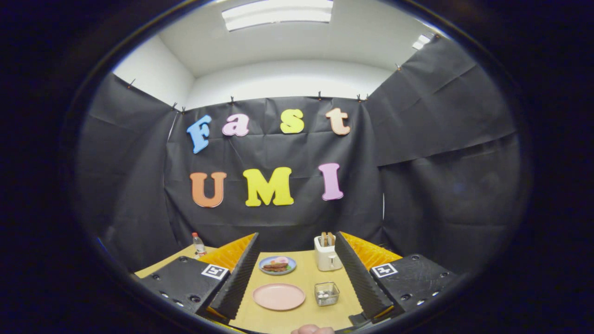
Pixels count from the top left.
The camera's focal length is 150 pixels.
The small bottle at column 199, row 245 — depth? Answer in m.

The small bottle at column 199, row 245 sits about 0.558 meters away.

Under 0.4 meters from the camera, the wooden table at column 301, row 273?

no

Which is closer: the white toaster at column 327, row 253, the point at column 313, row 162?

Going with the white toaster at column 327, row 253.

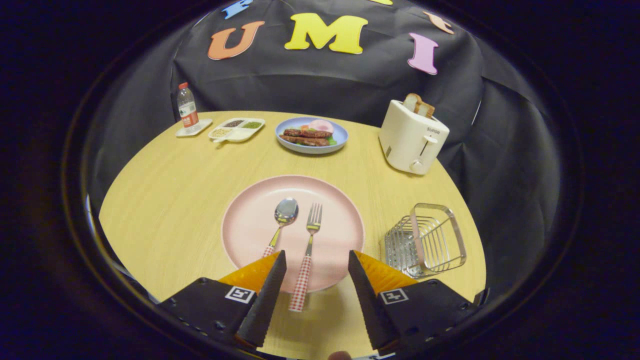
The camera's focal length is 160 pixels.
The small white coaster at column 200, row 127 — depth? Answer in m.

The small white coaster at column 200, row 127 sits about 0.405 meters away.

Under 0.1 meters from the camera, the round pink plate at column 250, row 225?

no

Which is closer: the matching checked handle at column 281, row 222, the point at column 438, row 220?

Going with the matching checked handle at column 281, row 222.

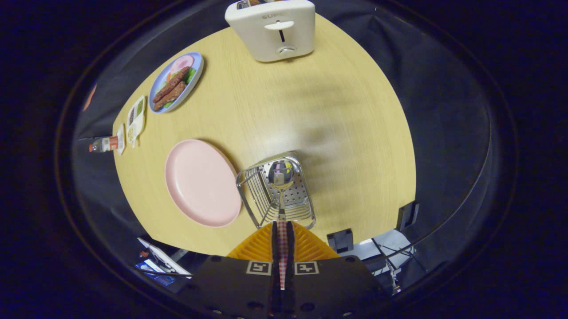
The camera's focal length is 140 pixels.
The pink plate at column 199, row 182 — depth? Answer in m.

The pink plate at column 199, row 182 sits about 0.259 meters away.

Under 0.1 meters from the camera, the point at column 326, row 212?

no

